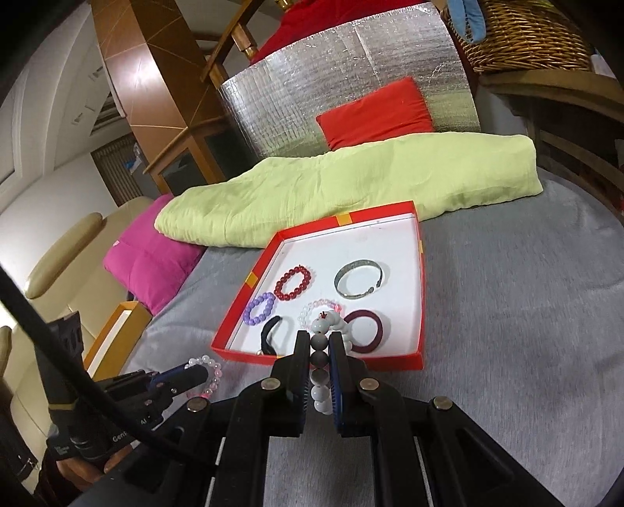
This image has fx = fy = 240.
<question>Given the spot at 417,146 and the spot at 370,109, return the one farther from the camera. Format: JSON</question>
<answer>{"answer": "spot at 370,109"}</answer>
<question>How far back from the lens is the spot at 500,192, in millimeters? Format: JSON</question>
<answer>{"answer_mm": 286}</answer>
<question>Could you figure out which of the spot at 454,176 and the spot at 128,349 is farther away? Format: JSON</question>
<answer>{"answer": "spot at 128,349"}</answer>
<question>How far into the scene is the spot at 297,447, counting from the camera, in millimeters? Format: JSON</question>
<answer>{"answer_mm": 172}</answer>
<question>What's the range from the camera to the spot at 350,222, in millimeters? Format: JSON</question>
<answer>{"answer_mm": 403}</answer>
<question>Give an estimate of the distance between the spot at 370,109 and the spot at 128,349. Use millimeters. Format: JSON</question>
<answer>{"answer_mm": 1049}</answer>
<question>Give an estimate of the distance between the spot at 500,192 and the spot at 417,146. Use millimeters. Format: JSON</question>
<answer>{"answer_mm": 178}</answer>
